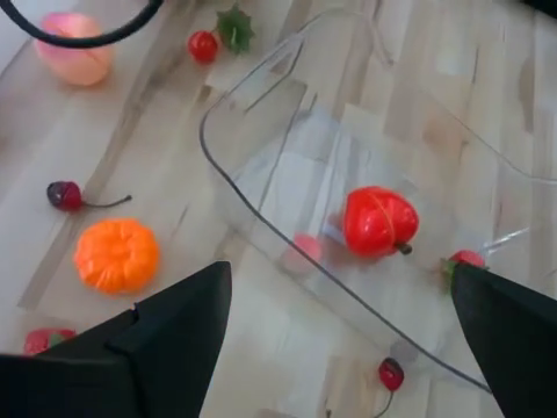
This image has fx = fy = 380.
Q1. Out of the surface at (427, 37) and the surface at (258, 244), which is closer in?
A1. surface at (258, 244)

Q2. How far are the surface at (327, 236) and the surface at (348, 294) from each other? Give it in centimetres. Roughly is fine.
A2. 5

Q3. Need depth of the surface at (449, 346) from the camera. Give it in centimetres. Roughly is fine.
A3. 31

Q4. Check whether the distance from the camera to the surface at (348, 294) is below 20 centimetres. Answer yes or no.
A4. No

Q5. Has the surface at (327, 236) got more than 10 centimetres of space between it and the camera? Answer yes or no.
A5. Yes

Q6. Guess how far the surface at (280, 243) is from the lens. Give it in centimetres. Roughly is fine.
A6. 31

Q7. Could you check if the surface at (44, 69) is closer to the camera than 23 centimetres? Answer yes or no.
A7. No

